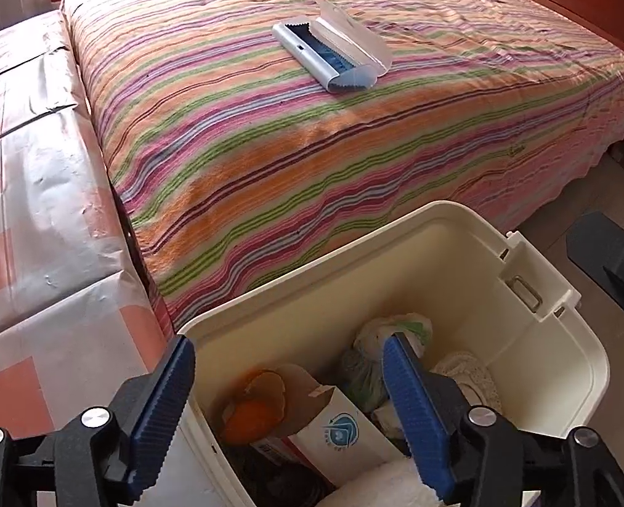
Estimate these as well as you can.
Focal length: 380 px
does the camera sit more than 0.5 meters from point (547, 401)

No.

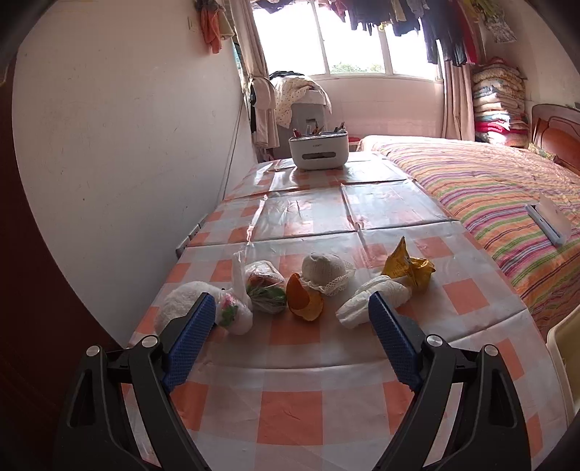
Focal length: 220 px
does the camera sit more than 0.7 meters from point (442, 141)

Yes.

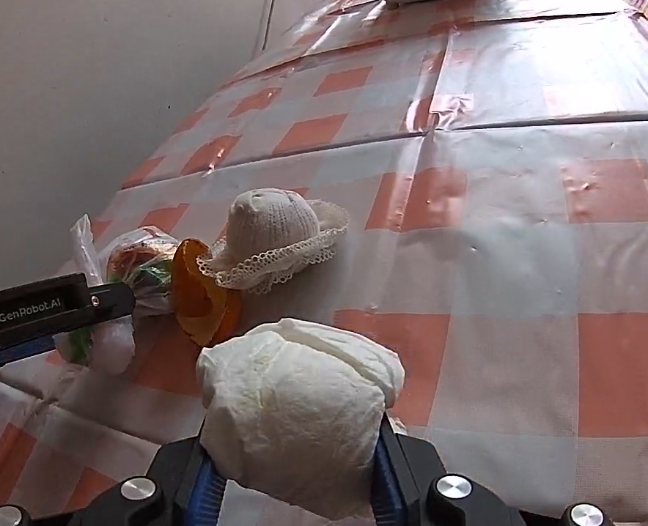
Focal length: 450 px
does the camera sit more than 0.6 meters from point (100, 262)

No.

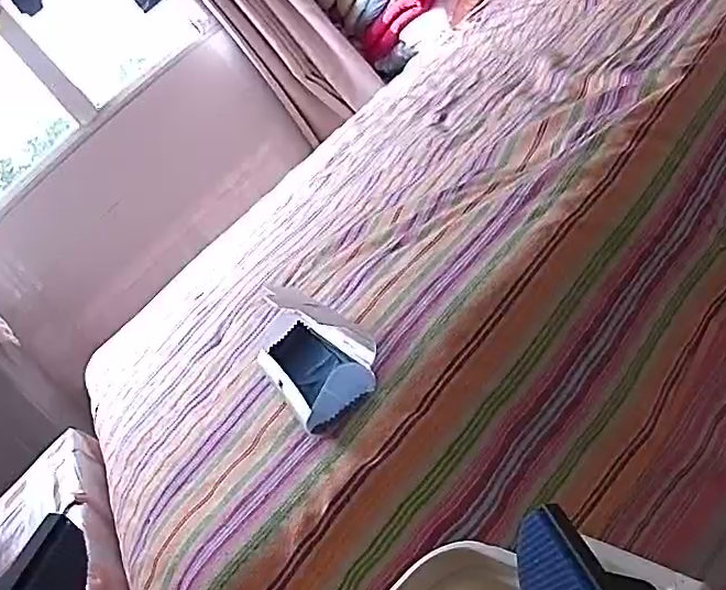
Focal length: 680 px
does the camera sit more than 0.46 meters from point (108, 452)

Yes.

